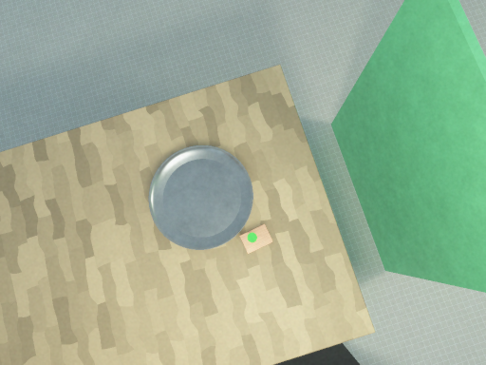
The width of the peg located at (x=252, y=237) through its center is 2.4 cm.
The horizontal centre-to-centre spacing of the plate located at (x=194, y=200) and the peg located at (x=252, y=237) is 16.1 cm.
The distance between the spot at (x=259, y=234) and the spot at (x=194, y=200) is 18.5 cm.
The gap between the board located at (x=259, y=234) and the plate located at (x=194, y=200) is 0.7 cm.
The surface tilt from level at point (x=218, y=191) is 0 deg.
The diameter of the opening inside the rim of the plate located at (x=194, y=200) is 25.7 cm.
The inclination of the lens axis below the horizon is 80 deg.
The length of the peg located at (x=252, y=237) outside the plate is 0.7 cm.
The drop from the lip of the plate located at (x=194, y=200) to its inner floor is 2.0 cm.
